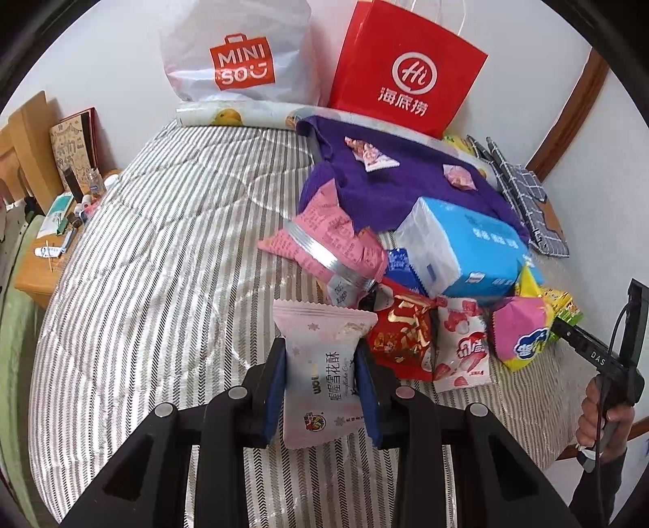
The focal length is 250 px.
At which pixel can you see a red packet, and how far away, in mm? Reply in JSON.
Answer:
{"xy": [400, 331], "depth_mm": 153}

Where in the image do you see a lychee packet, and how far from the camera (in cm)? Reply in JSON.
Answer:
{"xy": [463, 345], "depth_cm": 15.5}

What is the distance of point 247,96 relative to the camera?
293 millimetres

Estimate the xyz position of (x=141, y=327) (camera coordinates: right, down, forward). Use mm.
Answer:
(-121, 30, 135)

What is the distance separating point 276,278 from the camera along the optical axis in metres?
0.184

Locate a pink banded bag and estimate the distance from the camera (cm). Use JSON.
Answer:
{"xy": [328, 243], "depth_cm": 15.1}

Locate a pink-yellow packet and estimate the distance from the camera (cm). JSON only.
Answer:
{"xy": [518, 331], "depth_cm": 14.4}

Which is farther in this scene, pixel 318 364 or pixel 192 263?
pixel 192 263

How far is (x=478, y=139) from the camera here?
498mm

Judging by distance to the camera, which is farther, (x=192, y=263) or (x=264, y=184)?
(x=264, y=184)

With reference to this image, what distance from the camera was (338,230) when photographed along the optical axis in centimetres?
15.4

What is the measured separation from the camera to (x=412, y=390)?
76 millimetres

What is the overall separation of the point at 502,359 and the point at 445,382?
71mm

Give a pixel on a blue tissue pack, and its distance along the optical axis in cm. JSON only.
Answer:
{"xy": [466, 247], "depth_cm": 16.9}

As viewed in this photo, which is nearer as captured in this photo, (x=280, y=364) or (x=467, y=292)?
(x=280, y=364)

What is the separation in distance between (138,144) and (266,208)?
530 millimetres

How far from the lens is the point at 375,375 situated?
0.086m

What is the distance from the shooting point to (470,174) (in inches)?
15.19

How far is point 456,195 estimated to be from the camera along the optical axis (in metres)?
0.340

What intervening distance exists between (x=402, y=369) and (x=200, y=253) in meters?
0.172

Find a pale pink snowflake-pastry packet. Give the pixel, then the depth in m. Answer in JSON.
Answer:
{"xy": [320, 365], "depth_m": 0.108}

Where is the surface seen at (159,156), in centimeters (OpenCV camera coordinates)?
(-20.8, -16.2, 24.3)

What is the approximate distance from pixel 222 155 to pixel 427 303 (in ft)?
0.922
